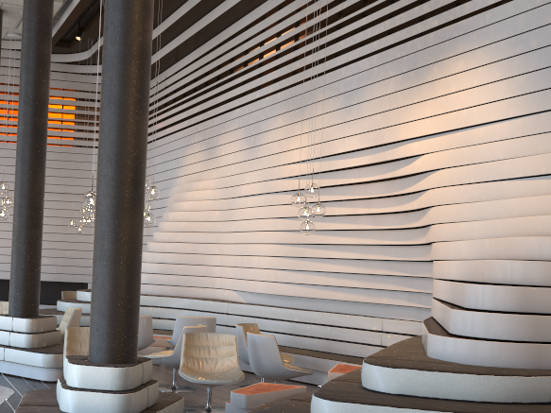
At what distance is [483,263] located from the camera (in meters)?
6.43

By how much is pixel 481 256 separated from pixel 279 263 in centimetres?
493

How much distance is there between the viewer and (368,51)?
9.76 m

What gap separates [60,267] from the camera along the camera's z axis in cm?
1824

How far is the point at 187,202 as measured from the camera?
14171 mm

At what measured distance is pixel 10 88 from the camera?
18.2 meters

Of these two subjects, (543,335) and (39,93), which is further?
(39,93)

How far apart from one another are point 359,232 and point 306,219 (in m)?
1.25

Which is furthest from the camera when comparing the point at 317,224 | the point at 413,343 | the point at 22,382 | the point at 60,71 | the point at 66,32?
the point at 60,71

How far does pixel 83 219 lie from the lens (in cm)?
1666

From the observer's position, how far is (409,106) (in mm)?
8927

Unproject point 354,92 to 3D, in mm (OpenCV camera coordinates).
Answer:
(919, -1332, 9963)

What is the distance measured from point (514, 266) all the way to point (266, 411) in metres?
2.07

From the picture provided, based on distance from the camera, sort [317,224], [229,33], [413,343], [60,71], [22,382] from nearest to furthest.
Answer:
[413,343] < [22,382] < [317,224] < [229,33] < [60,71]

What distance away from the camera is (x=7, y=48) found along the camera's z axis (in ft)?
59.0

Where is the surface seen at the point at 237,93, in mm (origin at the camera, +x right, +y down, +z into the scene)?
(-602, -1776, 13212)

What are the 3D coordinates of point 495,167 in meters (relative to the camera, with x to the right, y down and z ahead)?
(1.94, -0.34, 7.61)

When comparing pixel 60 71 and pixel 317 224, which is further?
pixel 60 71

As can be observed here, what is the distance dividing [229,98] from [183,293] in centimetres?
324

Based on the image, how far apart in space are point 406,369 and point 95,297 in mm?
2394

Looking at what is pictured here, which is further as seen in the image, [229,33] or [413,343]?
[229,33]

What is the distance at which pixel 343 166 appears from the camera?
33.4 ft

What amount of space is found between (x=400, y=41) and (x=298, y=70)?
8.13ft
